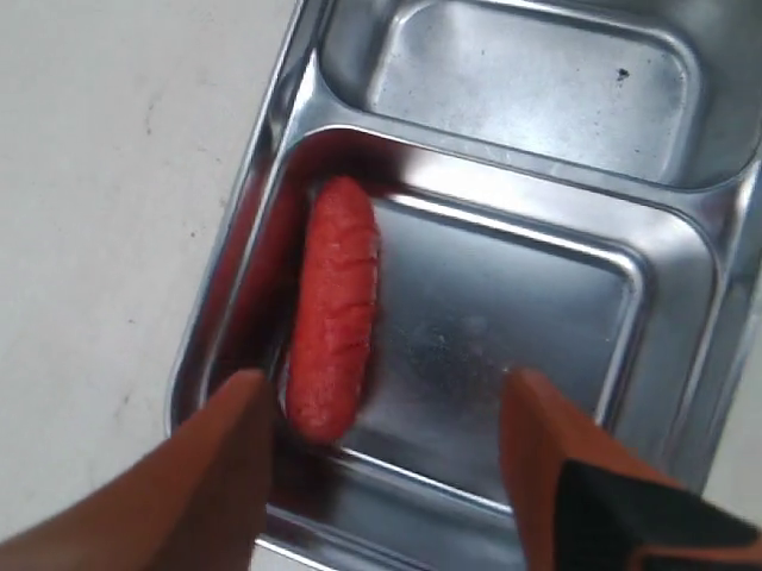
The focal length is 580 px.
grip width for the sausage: 2.7 cm.
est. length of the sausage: 9.4 cm.
